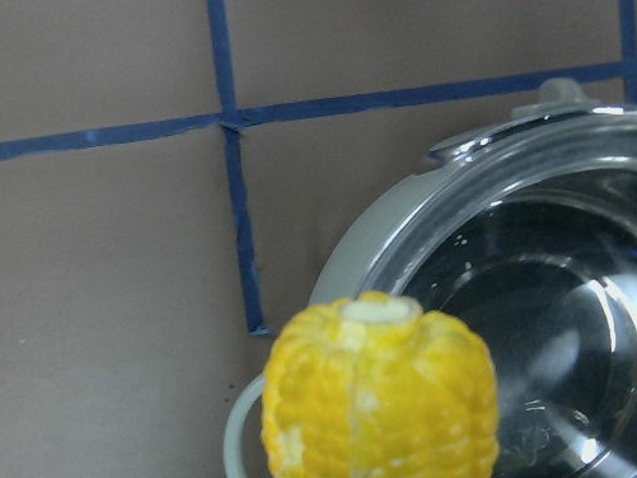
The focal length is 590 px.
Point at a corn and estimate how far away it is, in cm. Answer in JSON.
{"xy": [380, 412], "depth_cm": 11.2}
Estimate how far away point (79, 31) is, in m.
0.326
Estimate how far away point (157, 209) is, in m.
0.340
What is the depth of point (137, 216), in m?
0.340
